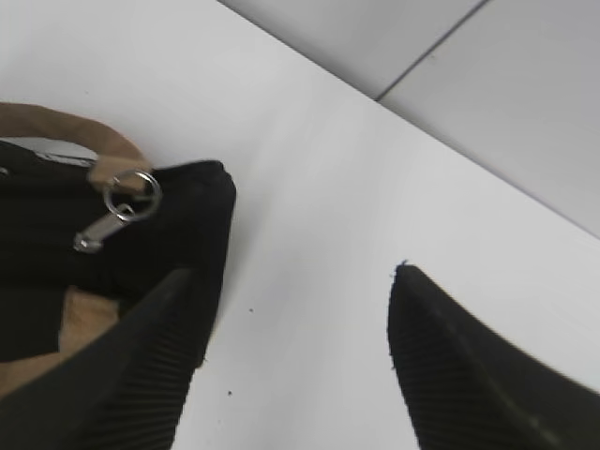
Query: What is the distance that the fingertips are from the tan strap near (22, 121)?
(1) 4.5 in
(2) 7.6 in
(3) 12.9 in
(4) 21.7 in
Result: (3)
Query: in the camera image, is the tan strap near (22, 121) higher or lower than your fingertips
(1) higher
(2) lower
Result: (1)
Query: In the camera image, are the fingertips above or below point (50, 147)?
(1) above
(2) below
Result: (2)
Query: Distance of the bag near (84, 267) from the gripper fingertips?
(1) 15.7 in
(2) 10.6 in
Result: (2)
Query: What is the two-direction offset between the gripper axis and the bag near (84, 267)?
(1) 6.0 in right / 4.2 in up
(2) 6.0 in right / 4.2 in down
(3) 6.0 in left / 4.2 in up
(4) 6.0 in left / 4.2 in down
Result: (4)
